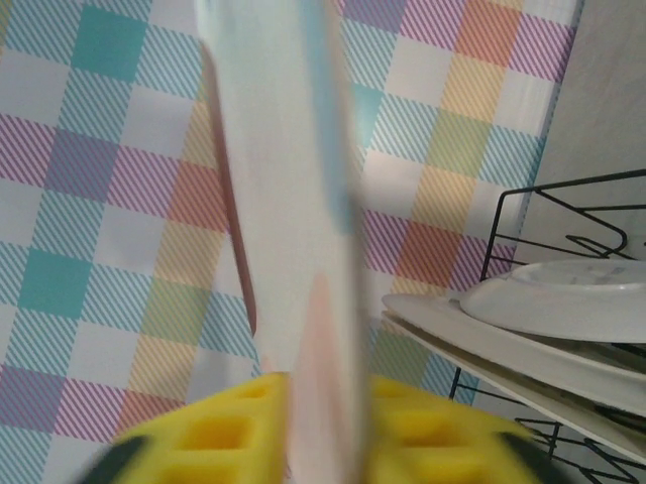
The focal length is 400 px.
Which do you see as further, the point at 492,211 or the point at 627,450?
the point at 492,211

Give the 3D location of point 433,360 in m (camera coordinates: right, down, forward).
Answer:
(0.183, 0.185, 0.623)

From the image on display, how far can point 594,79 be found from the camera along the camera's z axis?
20.39 inches

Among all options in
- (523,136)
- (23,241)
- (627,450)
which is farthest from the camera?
(523,136)

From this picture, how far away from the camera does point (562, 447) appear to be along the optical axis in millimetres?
420

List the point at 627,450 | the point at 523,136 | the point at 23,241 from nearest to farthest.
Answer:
the point at 627,450, the point at 23,241, the point at 523,136

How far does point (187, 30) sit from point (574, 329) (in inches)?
23.20

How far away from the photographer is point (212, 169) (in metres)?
0.576

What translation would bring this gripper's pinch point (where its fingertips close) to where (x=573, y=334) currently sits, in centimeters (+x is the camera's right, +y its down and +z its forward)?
(15.9, 2.1, 15.1)

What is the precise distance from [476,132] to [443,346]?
0.454 metres

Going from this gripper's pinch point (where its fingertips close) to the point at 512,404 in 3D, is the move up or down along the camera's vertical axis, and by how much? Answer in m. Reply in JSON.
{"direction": "down", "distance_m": 0.179}

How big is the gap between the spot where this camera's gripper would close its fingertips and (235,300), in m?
0.517

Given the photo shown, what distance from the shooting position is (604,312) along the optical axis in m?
0.249

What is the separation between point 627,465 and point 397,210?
1.267 feet

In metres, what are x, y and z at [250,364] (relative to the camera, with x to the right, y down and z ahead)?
(-0.101, 0.184, 0.602)

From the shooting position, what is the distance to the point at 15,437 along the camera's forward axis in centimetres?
58.0

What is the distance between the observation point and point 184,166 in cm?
57.3

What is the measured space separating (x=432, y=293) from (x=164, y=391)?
1.428 ft

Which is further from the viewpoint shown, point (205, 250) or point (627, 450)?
point (205, 250)

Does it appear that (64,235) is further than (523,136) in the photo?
No

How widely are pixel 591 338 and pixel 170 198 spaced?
52.3cm

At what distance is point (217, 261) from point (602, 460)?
502 mm

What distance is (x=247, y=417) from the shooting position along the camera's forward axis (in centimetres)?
7.2

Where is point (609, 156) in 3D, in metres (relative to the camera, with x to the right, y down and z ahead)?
(0.342, -0.102, 0.459)

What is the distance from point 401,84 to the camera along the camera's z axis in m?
0.591

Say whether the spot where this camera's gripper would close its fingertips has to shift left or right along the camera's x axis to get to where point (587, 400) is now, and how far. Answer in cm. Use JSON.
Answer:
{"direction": "right", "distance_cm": 14.3}

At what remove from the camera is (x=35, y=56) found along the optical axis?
21.59 inches
